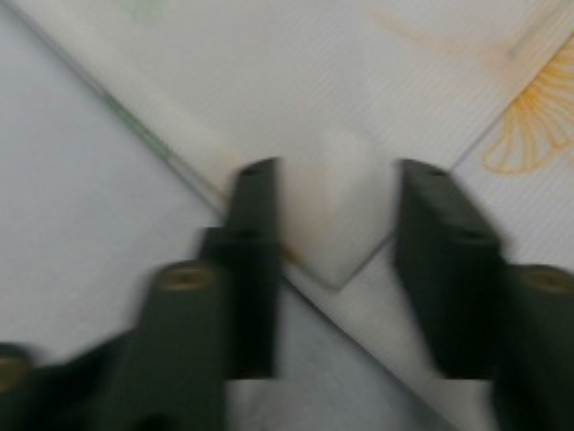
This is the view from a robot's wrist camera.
[request] If you stretched a string from the point at 268,296 straight to the spot at 336,226, how long would it be?
[reply] 3.0 centimeters
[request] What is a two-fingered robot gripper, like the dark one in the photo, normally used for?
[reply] It is normally used for grasping and holding objects.
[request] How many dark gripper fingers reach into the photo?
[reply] Two dark gripper fingers reach into the photo.
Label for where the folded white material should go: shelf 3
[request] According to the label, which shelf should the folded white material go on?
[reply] It should go on shelf 3.
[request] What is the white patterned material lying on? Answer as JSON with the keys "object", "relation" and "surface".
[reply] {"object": "white patterned material", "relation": "on", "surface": "grey surface"}
[request] How far does the spot at 336,226 lie from the point of view of this shot?
[reply] 10.2 centimeters
